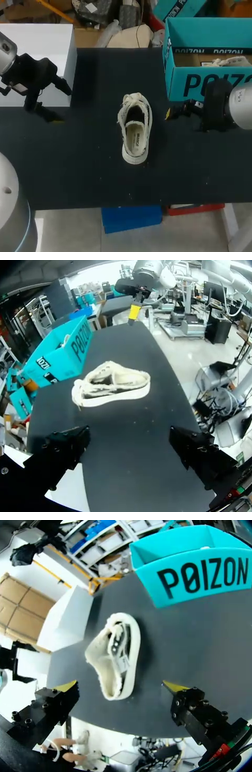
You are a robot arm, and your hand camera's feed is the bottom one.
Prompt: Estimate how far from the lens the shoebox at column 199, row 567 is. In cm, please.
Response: 16 centimetres

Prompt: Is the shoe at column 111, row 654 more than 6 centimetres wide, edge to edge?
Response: yes

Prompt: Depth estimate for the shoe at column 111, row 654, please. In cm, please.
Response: 25 centimetres

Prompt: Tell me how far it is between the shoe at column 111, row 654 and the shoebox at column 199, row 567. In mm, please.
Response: 300 millimetres

